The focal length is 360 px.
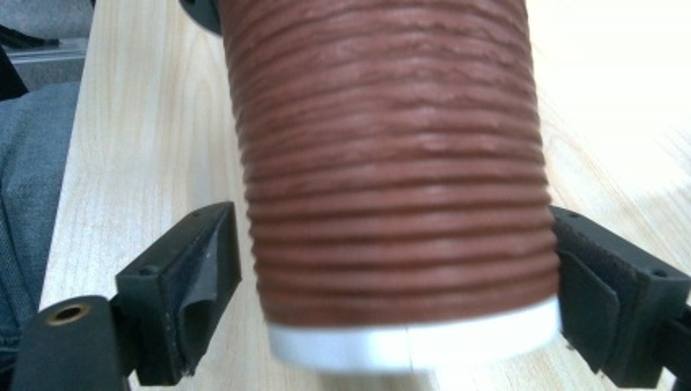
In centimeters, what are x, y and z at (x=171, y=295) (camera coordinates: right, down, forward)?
(-2.9, 1.7, 5.9)

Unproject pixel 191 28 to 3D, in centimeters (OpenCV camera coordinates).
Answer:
(-10.1, -11.0, 23.3)

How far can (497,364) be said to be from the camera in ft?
0.46

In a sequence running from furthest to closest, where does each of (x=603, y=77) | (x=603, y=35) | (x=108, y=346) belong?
(x=603, y=35) > (x=603, y=77) > (x=108, y=346)

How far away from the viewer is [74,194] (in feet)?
0.53

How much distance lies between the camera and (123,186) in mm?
167

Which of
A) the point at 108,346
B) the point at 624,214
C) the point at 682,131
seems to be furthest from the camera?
the point at 682,131

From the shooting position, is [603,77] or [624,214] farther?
[603,77]

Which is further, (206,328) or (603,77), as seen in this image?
(603,77)

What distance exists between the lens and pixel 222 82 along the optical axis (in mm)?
209

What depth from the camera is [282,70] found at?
0.189 ft

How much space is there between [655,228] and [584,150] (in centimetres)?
5.4

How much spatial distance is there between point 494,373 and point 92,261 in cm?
16.9

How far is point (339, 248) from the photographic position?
5.8 centimetres

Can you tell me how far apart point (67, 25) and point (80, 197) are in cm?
167.5

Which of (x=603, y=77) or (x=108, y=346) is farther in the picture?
(x=603, y=77)

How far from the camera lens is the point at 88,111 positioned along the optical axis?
18.9 centimetres

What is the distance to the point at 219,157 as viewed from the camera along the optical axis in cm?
18.0

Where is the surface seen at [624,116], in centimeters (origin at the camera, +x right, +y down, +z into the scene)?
(17.8, -5.0, 22.3)

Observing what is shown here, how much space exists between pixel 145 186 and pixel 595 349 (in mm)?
178

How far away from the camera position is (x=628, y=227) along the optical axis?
0.587 ft

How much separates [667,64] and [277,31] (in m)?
0.32

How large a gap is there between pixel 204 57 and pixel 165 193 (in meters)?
0.10
